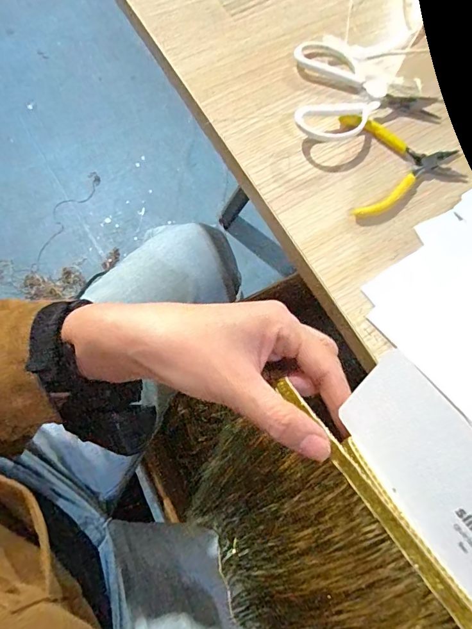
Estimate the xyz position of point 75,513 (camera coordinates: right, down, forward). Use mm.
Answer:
(-152, 189, 382)

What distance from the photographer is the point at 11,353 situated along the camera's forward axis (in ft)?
0.822

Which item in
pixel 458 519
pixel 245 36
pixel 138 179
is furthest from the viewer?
pixel 138 179

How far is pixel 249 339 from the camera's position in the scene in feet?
0.737

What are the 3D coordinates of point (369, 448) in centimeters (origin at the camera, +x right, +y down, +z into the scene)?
(7.0, 7.0, 21.2)

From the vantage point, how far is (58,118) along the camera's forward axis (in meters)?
1.266

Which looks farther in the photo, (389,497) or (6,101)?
(6,101)

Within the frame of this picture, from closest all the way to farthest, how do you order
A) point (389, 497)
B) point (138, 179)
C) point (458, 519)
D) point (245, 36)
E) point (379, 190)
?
point (458, 519) < point (389, 497) < point (379, 190) < point (245, 36) < point (138, 179)

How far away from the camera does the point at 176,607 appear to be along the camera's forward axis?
0.398 m

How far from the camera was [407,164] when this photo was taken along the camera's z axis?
1.168 ft

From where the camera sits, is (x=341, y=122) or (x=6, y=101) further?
(x=6, y=101)

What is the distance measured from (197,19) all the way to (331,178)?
8.40 inches

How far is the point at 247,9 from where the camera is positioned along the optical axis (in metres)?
0.403

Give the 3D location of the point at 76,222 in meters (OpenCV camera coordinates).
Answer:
(-0.442, -0.255, 1.120)

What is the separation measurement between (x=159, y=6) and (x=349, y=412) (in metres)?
0.428

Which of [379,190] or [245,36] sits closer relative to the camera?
[379,190]

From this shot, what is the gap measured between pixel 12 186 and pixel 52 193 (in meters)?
0.133

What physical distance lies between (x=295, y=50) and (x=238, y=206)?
0.695 meters

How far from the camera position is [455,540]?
0.177 m

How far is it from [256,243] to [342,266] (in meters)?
0.824

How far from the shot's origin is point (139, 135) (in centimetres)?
122.5

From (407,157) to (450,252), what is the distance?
0.094m

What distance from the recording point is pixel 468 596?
17.1 cm
